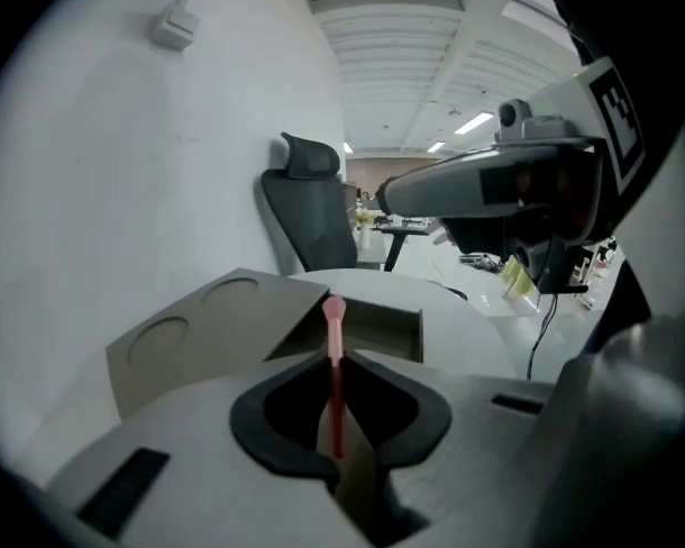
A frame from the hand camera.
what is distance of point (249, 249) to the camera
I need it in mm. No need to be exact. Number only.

469

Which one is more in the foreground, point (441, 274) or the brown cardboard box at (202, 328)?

brown cardboard box at (202, 328)

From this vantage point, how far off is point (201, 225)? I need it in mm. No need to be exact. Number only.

296

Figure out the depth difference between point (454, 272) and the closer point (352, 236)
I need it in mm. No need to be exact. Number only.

1364

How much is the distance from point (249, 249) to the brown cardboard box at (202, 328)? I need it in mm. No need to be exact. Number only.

377

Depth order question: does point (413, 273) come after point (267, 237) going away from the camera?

yep

